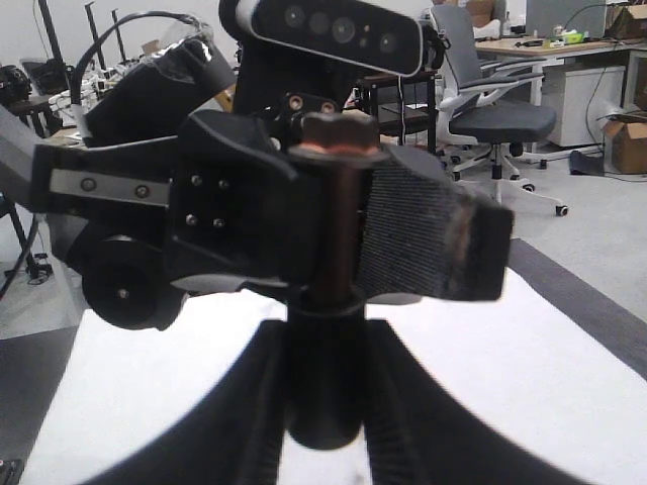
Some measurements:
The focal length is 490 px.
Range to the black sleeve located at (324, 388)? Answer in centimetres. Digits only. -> 10.5
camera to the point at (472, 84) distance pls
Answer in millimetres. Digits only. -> 2415
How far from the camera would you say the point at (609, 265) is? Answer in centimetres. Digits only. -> 205.9
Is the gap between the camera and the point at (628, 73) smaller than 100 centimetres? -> no
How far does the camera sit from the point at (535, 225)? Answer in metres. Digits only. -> 2.482
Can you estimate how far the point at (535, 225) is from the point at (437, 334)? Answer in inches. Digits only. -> 82.9
